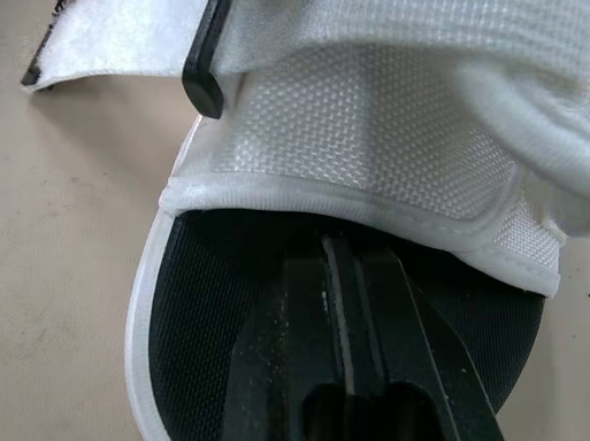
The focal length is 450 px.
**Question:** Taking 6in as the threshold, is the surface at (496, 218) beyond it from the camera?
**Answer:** nope

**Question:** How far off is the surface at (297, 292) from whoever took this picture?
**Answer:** about 2.7in

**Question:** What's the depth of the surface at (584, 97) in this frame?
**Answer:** about 2.5in

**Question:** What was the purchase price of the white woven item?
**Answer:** The photo cannot tell.

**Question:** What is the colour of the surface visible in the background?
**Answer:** Beige or tan

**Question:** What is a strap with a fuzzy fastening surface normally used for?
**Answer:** It is normally used to fasten something securely and adjust its fit.

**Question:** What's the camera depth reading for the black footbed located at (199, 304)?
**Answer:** about 3.6in

